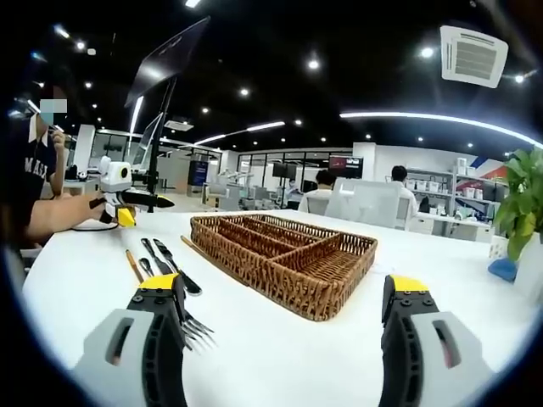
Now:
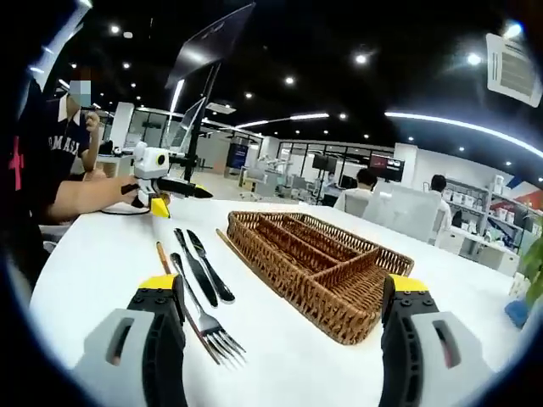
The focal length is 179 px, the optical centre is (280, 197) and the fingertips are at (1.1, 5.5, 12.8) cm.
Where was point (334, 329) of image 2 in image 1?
[302, 306]
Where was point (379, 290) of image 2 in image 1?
[346, 270]
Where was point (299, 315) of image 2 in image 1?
[266, 299]
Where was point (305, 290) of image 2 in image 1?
[266, 274]
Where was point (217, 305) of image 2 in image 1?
[186, 297]
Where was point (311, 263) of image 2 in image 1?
[273, 253]
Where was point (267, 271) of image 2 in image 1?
[230, 265]
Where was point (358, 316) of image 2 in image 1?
[320, 287]
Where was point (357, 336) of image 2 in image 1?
[327, 310]
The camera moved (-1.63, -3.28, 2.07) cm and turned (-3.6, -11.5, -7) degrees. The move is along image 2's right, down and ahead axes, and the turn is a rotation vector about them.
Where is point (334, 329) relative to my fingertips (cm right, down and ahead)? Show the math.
Match in image 1: (302, 306)
Lens distortion: too large to triangulate
Estimated depth ≈ 15.2 cm
Right of the camera ≈ 6.0 cm
Down from the camera ≈ 14.7 cm
From the fingertips = (right, down, depth) - fingertips = (6.0, 14.7, 15.2) - (1.1, 5.5, 12.8) = (4.9, 9.2, 2.4) cm
Is that point where the fingertips would close? no
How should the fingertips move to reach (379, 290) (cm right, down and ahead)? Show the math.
Match in image 1: (346, 270)
Lens distortion: too large to triangulate
Estimated depth ≈ 25.0 cm
Right of the camera ≈ 17.5 cm
Down from the camera ≈ 16.5 cm
From the fingertips = (right, down, depth) - fingertips = (17.5, 16.5, 25.0) - (1.1, 5.5, 12.8) = (16.4, 11.0, 12.2) cm
Is that point where the fingertips would close? no
